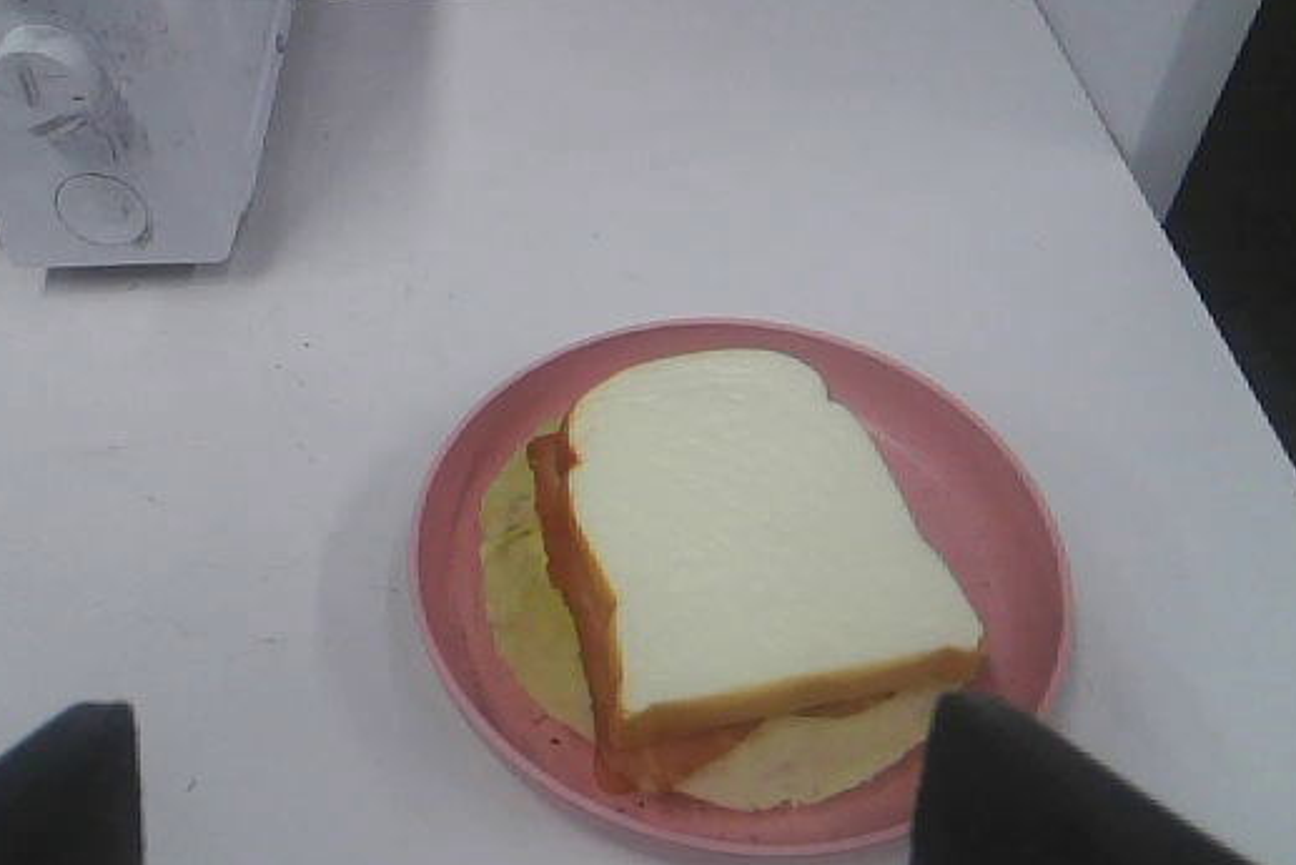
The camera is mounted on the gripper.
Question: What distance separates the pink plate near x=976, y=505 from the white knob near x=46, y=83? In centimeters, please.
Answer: My estimate is 35.5 centimeters.

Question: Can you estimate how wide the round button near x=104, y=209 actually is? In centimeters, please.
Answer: Somewhere near 3.6 centimeters.

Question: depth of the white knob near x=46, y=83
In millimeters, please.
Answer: I'd estimate 442 millimeters.

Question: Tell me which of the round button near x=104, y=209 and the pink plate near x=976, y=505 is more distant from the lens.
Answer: The round button is the farther one.

